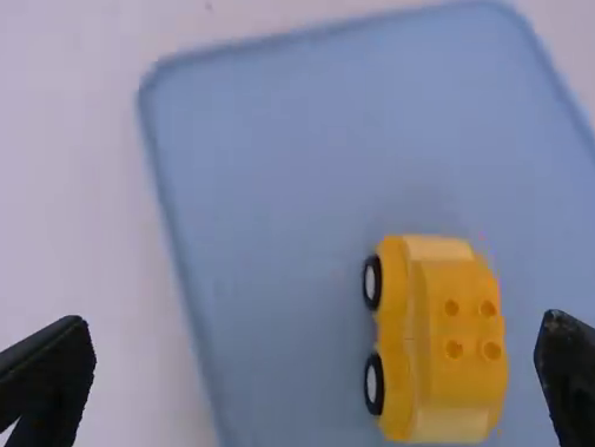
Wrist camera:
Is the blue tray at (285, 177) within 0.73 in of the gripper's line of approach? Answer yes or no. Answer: no
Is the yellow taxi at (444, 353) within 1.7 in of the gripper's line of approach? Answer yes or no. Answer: no
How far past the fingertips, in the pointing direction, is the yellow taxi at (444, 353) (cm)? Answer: approximately 5.5 cm
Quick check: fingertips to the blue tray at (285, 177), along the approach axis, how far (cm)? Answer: approximately 15.7 cm
